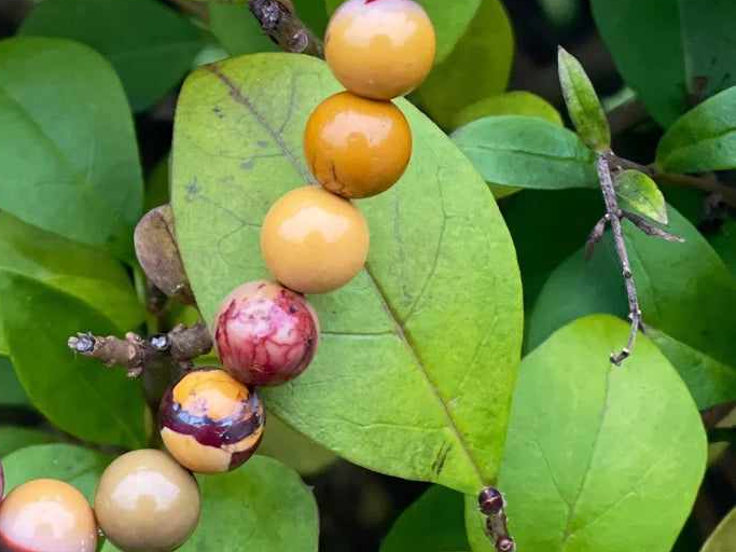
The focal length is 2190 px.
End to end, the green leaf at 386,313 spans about 0.037 metres.
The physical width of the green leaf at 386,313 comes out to 0.022 metres.
